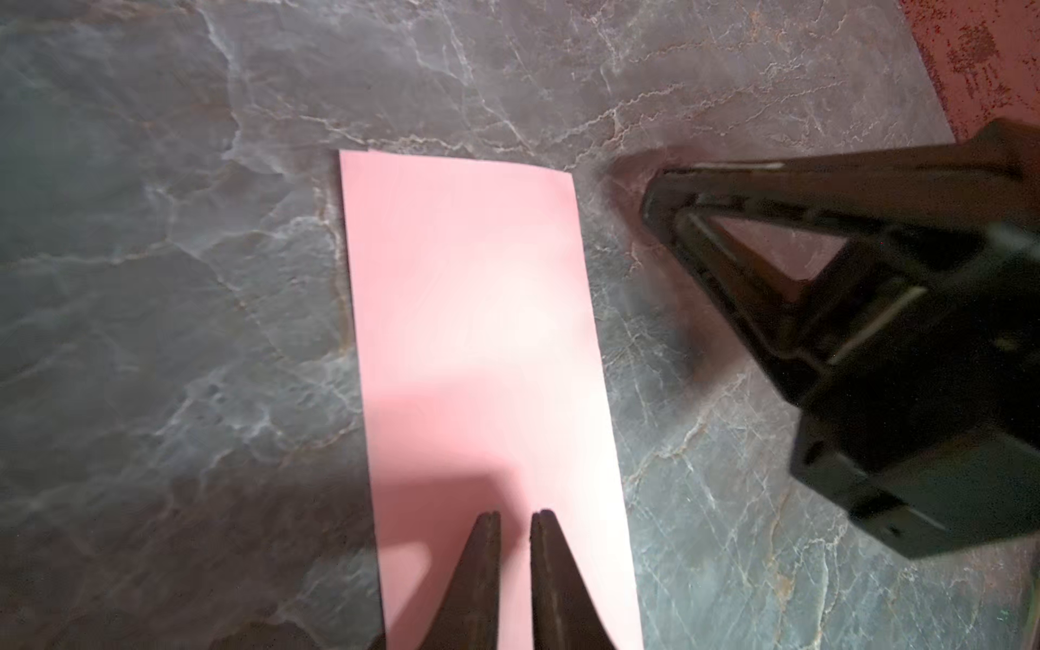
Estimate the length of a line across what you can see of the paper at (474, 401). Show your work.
Real size ≈ 7.6 cm
Edges: (364, 413), (605, 389)
Size in pixels = √((605 - 364)² + (413 - 389)²) = 242 px
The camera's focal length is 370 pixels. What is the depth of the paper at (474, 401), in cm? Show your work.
Distance from the camera = focal length · real size / size in pixels = 370 · 7.6 / 242 = 11.6 cm
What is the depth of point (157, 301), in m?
0.078
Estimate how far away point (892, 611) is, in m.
0.174
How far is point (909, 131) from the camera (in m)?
0.338
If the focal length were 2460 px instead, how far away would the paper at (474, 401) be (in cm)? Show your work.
Distance from the camera = focal length · real size / size in pixels = 2460 · 7.6 / 242 = 77.3 cm
